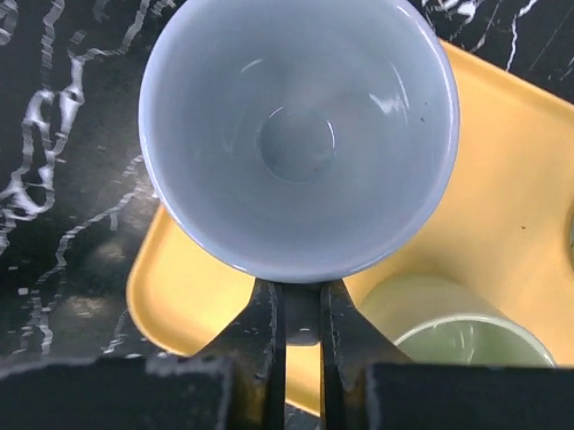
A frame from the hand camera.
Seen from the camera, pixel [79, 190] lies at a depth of 27.0 cm.
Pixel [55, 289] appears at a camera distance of 27.7 cm.
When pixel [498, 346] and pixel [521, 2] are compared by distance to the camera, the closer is pixel [498, 346].
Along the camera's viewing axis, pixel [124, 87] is 26.2 cm out.
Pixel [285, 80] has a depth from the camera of 14.4 cm.
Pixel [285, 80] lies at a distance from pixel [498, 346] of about 16.3 cm.
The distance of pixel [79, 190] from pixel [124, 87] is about 6.6 cm.
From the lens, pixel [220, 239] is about 12.4 cm away.
